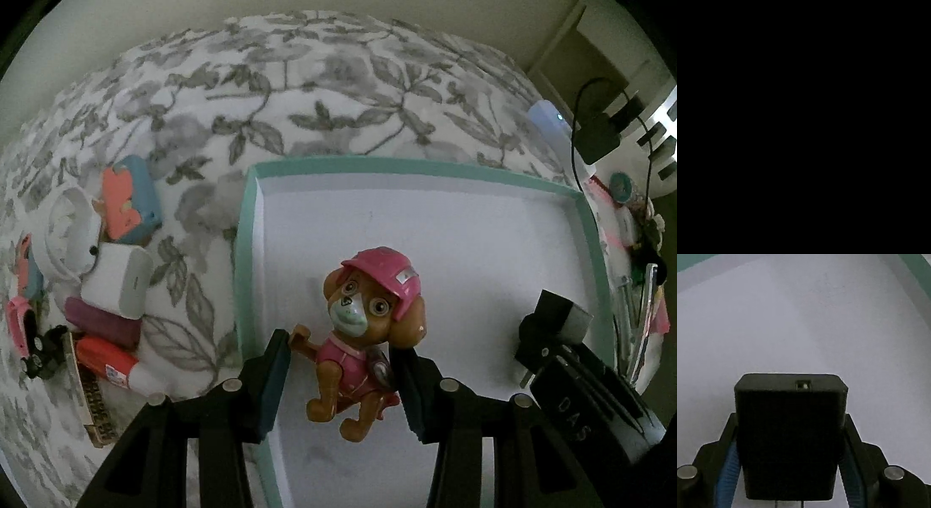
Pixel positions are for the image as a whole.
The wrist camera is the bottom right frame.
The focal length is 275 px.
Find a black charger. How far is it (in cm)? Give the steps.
Pixel: (790, 436)
Edges: (735, 438), (843, 440)
Size in the image = sqrt((843 - 735)**2 + (440 - 438)**2) = 108 px
Actual size ~ 4.2 cm
Depth = focal length * actual size / size in the image = 275 * 4.2 / 108 = 10.7 cm
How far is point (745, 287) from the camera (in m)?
0.169
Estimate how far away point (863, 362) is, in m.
0.149
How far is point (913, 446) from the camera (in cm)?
13.1
